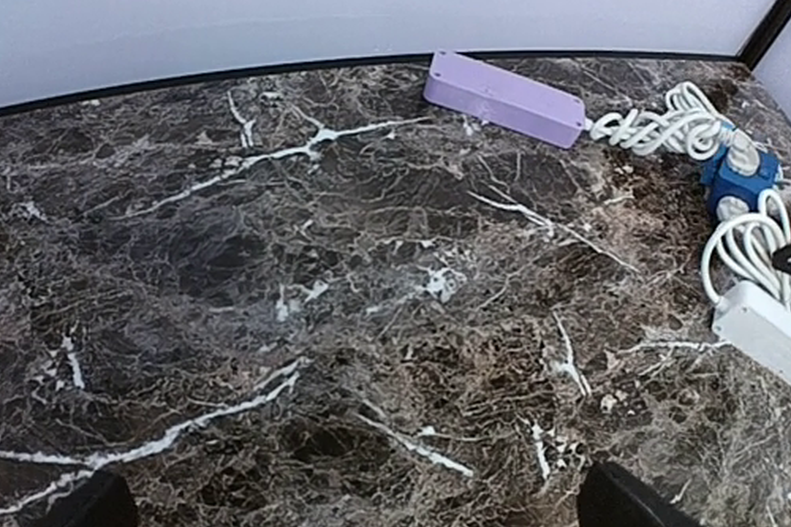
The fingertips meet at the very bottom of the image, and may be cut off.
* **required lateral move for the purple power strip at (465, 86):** right
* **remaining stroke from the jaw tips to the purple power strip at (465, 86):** 43 cm
